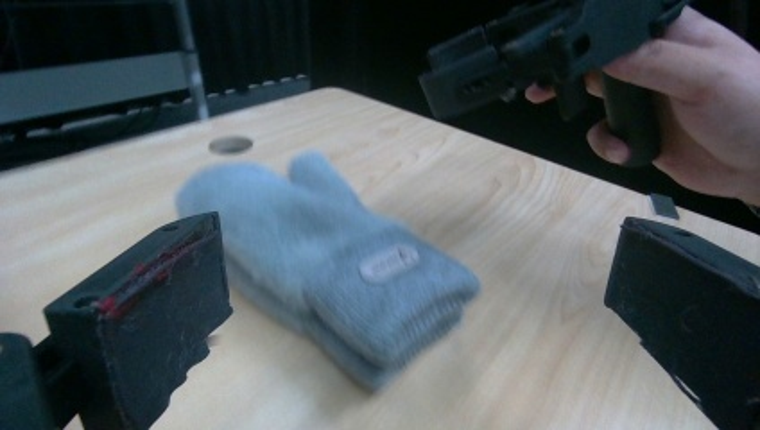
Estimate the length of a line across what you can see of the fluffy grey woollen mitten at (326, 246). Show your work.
True size ≈ 9.3 cm
Edges: (272, 316), (360, 203)
Size in the image = √((360 - 272)² + (316 - 203)²) = 143 px
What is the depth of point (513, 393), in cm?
22.2
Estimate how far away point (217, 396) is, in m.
0.209
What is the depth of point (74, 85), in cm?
138.3
